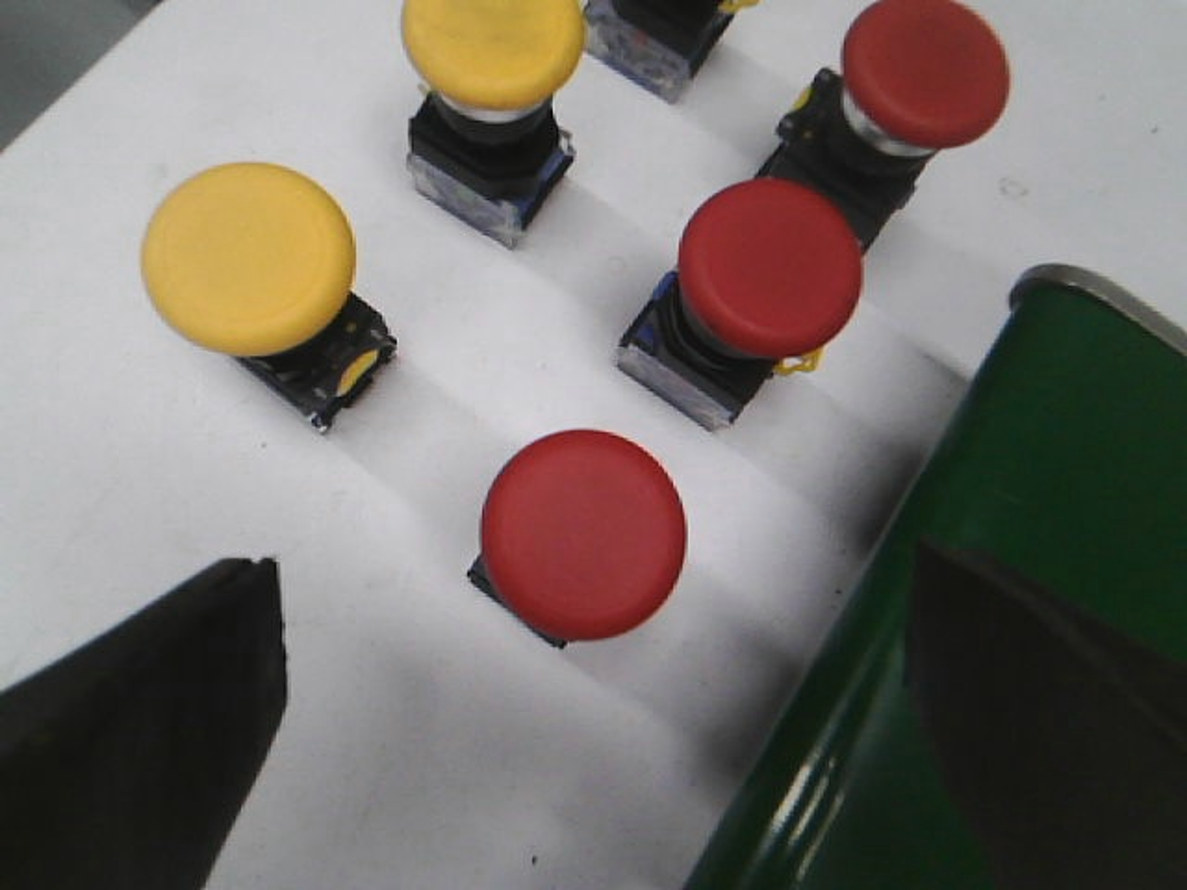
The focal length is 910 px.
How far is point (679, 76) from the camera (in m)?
0.261
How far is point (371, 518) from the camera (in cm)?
23.4
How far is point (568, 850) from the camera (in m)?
0.221
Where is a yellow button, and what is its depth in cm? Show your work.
Position in the image: (249, 245)
Endpoints: (248, 164), (248, 355)
Apparent size = 355 - 164 = 191 px
Real size ~ 3.7 cm
Distance = focal length * real size / apparent size = 910 * 3.7 / 191 = 17.6 cm
